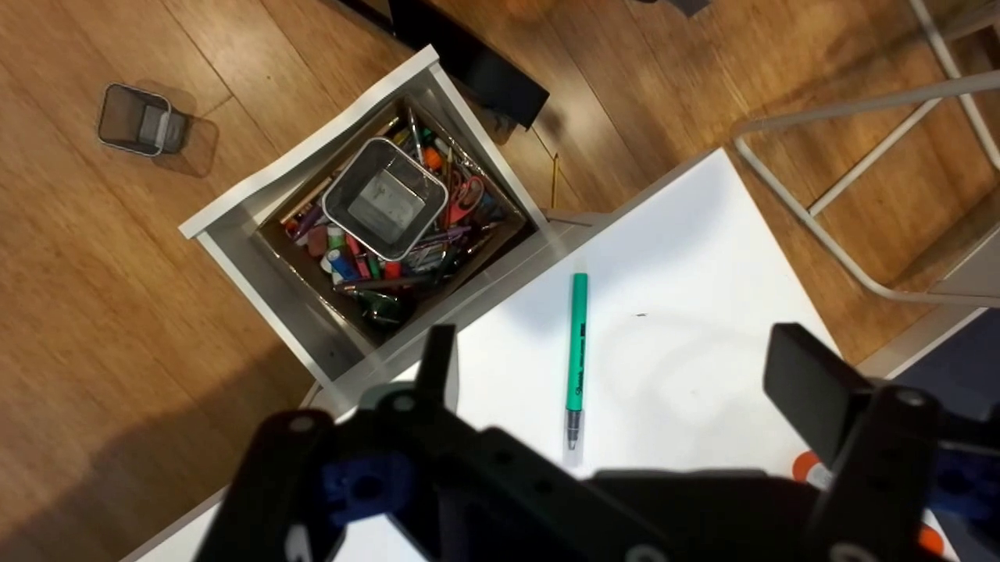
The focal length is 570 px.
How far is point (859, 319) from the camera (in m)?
1.22
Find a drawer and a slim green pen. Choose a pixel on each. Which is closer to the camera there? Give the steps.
Drawer: pixel (328, 346), depth ≈ 71.9 cm
Slim green pen: pixel (578, 321), depth ≈ 38.3 cm
Comparison: 38.3 < 71.9
Closer to the camera: slim green pen
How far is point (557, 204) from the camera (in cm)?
112.0
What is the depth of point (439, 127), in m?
0.67
